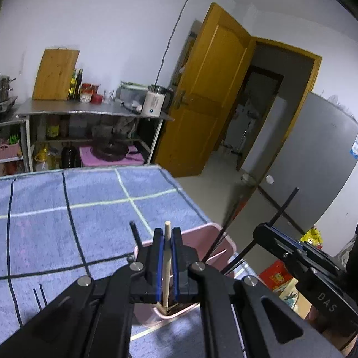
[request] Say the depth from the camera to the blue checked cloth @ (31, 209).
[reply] approx. 11 in
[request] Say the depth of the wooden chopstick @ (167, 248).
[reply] approx. 4 in
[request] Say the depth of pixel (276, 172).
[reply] approx. 39 in
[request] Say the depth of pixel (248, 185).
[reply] approx. 105 in
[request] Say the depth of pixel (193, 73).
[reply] approx. 49 in
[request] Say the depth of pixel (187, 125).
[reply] approx. 63 in
